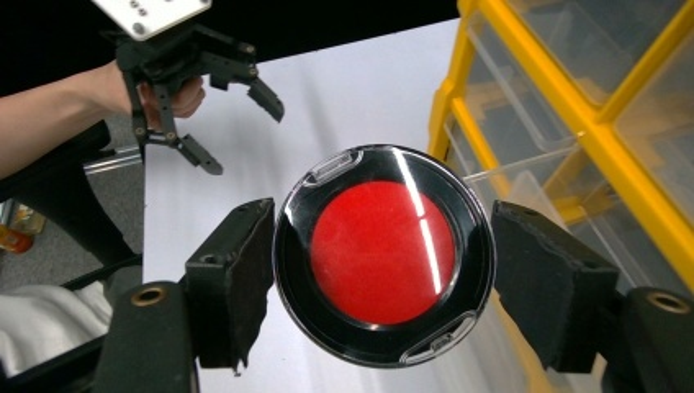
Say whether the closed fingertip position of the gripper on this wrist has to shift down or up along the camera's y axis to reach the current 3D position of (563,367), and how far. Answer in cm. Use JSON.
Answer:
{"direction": "down", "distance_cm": 2.7}

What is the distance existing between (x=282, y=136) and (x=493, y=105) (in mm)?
270

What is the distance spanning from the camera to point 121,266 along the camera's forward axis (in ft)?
1.87

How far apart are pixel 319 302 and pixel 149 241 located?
1.201 ft

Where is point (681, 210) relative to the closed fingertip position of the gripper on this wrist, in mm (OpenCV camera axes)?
(126, -1, 30)

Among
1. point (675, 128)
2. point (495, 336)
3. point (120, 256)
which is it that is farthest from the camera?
point (120, 256)

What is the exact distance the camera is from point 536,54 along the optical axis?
0.20 meters

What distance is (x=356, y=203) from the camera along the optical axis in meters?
0.09

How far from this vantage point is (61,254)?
1.03 metres

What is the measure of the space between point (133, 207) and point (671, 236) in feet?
4.20

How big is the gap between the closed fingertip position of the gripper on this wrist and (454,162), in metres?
0.27

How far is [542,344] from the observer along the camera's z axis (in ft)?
0.24

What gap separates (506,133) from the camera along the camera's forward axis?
251 mm

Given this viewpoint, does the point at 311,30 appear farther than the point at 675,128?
Yes

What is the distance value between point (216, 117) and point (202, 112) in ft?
0.08

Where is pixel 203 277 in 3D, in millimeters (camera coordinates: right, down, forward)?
(-25, 14, 63)

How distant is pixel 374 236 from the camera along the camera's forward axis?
0.09 meters

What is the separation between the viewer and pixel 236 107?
1.576 feet

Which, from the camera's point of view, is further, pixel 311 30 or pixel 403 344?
pixel 311 30

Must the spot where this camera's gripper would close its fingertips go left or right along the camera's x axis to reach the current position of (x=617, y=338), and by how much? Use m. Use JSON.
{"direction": "right", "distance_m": 0.039}

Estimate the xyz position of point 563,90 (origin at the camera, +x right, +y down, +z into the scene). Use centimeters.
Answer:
(11.3, -5.5, 18.3)

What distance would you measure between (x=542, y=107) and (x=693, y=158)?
0.08 metres

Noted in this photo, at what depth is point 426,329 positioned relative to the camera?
84 mm

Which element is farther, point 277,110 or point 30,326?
point 30,326

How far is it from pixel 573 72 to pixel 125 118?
4.876 ft

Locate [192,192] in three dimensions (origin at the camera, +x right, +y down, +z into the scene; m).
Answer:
(-0.181, -0.004, 0.416)

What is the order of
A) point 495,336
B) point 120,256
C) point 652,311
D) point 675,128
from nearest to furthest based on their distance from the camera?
1. point 652,311
2. point 675,128
3. point 495,336
4. point 120,256
